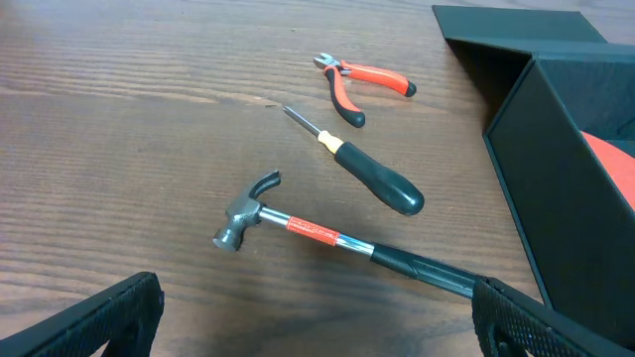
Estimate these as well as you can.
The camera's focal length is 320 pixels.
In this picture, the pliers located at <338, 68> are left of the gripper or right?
Right
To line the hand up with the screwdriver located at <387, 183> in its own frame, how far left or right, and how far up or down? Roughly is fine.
Right: 5cm; down: 3cm
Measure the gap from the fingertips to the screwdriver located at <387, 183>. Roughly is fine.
15cm
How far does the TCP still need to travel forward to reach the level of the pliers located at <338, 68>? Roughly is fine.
27cm
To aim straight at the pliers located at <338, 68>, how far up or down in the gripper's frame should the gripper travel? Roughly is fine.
Up: 3cm
